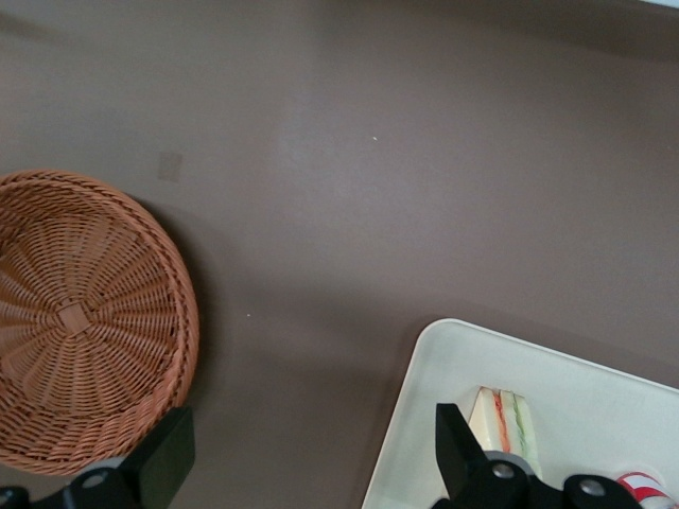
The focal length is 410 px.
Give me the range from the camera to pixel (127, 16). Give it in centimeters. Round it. 43 cm.
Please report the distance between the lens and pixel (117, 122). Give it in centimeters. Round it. 43 cm.
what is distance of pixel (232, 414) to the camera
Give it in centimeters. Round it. 44 cm.
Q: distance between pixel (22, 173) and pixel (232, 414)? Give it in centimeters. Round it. 31 cm.
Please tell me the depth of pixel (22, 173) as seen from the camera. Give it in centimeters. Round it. 38 cm.
